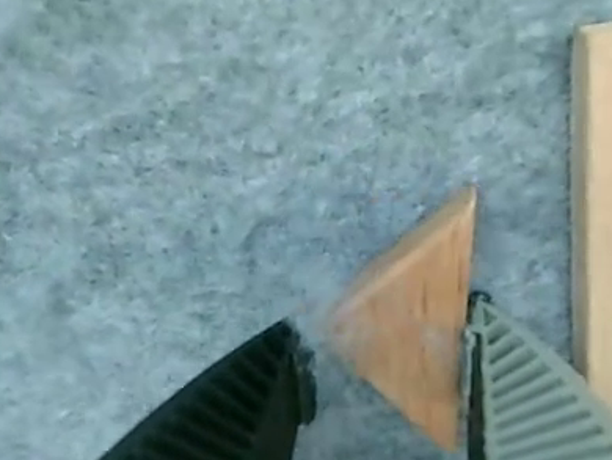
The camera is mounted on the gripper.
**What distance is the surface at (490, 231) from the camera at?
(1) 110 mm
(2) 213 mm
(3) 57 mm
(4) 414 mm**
1

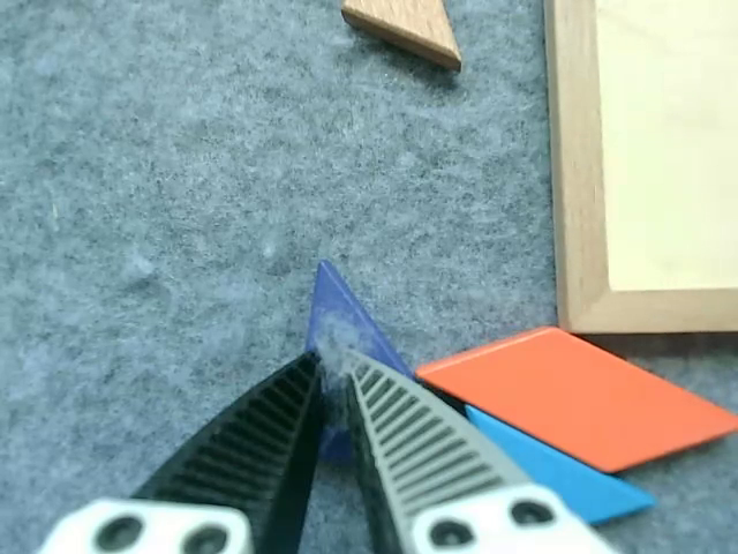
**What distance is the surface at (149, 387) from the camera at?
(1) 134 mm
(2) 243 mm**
1

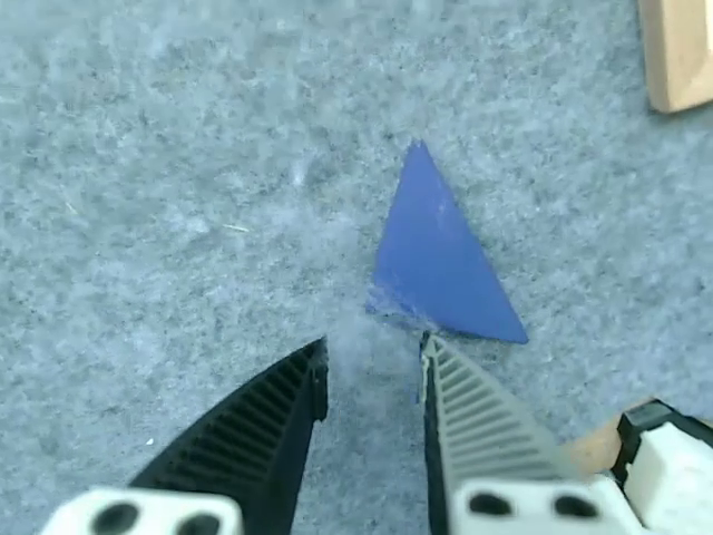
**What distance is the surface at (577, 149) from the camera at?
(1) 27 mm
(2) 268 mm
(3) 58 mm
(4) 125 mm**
4

